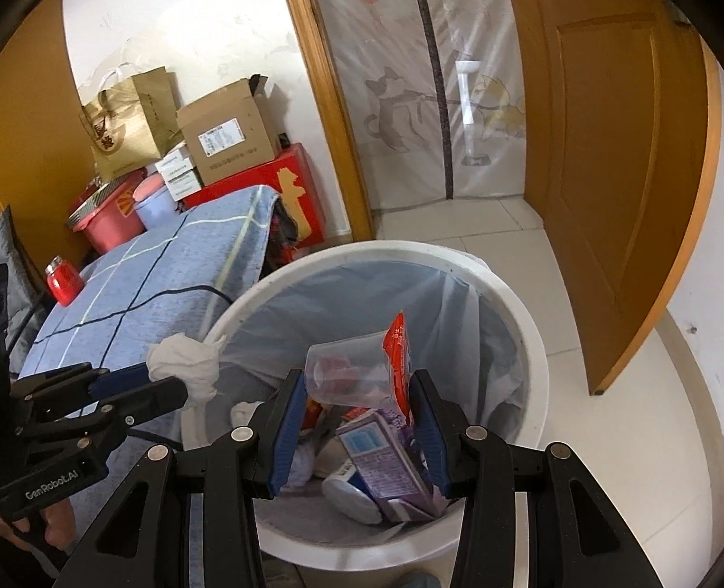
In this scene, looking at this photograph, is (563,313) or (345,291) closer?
(345,291)

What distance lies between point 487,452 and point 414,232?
1.179 m

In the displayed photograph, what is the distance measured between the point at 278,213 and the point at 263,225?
11.9 centimetres

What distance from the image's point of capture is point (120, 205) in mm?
720

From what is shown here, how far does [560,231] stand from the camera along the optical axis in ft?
2.759

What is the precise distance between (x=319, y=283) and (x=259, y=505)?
19.0cm

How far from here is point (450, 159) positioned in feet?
3.805

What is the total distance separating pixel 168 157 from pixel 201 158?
0.360 feet

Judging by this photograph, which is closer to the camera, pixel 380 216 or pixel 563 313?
pixel 563 313

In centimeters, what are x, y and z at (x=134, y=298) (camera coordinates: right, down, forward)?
(-30.2, 0.2, 30.3)

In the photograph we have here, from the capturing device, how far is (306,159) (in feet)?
2.930

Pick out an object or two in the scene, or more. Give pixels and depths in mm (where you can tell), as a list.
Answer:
- clear plastic cup (346, 366)
- blue liner (453, 309): 227 mm
- purple carton (389, 465): 131 mm
- red snack wrapper (399, 361): 99 mm

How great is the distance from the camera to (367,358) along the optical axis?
113mm

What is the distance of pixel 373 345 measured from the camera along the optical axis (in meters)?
0.115

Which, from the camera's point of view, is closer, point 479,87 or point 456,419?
point 456,419

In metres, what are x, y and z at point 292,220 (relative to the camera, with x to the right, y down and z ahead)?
(-0.139, -0.148, 0.562)

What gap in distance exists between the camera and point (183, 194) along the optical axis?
2.497 ft

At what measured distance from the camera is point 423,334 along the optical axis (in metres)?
0.257
